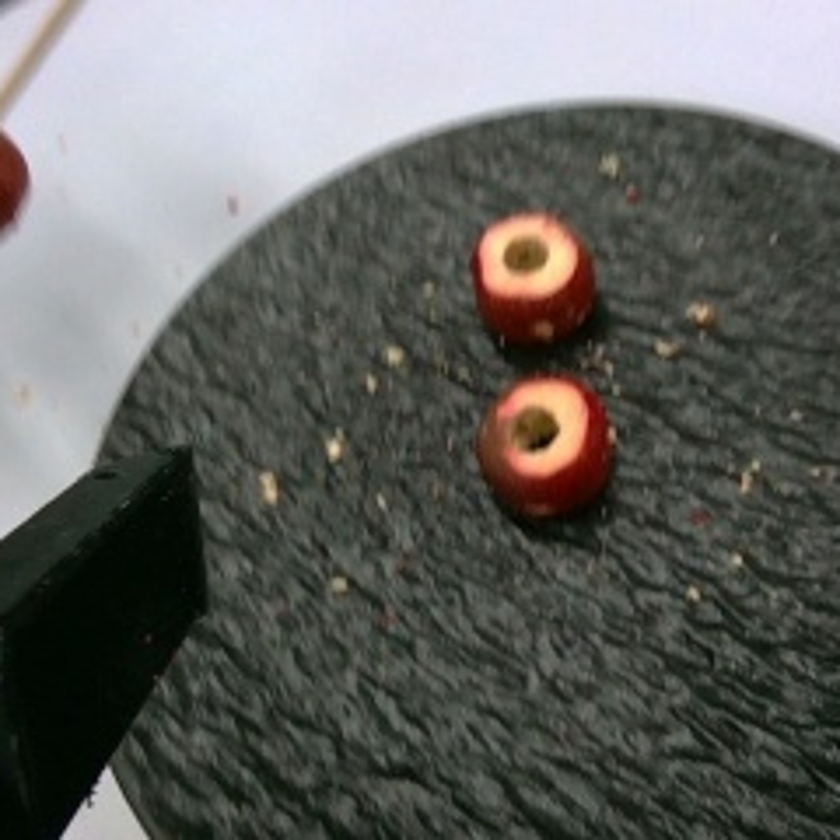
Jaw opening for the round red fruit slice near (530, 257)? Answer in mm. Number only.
28
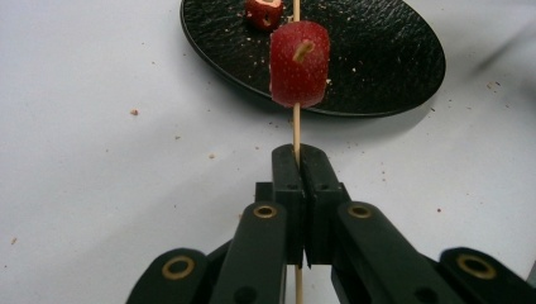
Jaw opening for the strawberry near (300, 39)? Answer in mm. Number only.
18
